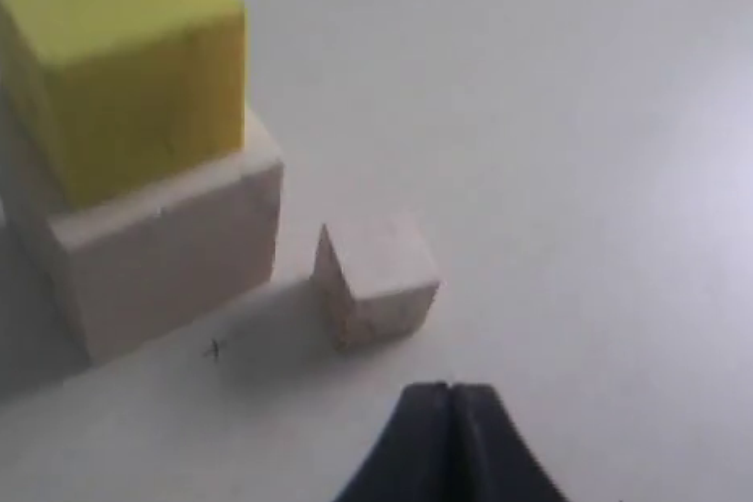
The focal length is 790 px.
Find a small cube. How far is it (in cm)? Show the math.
Pixel: (378, 282)
Endpoints: (361, 217), (390, 337)
Apparent size = √((390 − 361)² + (337 − 217)²) = 123 px
Actual size ≈ 5.5 cm
Depth = focal length × actual size / apparent size = 790 × 5.5 / 123 = 35.3 cm
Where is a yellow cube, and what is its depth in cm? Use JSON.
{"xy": [115, 25], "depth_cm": 22.3}
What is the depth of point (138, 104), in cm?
24.0
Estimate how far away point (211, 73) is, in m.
0.249
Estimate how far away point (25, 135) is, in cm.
26.7
